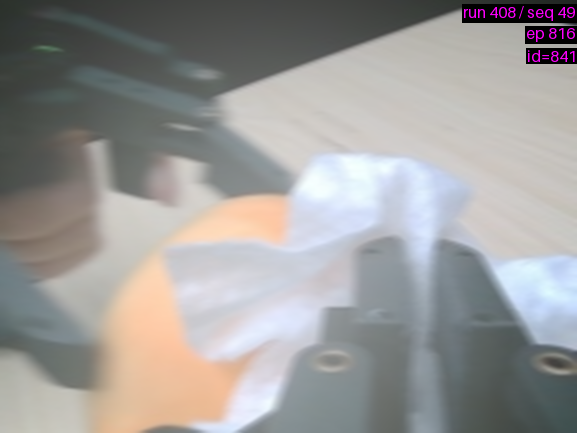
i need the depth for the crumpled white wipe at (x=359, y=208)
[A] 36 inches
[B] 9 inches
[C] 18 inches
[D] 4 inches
[D]
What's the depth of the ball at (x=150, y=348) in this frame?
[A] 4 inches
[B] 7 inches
[A]
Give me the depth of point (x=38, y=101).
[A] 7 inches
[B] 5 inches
[A]
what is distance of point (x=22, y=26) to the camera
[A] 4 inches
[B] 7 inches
[B]
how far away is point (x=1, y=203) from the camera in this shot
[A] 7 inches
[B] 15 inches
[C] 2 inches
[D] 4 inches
[A]
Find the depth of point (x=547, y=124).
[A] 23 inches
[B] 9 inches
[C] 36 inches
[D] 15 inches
[D]
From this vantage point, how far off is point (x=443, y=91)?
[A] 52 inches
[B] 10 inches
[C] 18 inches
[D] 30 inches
[C]
